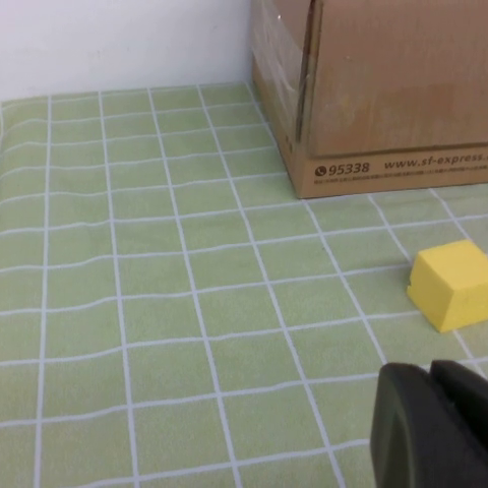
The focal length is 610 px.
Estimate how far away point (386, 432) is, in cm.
10.4
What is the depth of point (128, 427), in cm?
32.1
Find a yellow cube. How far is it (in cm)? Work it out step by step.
Location: (455, 287)
Edges: (423, 250), (486, 319)
Size in the image = √((486 - 423)² + (319 - 250)²) = 93 px
Actual size ≈ 5.5 cm
Depth = focal length · actual size / size in the image = 610 · 5.5 / 93 = 36.1 cm
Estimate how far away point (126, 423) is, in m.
0.323
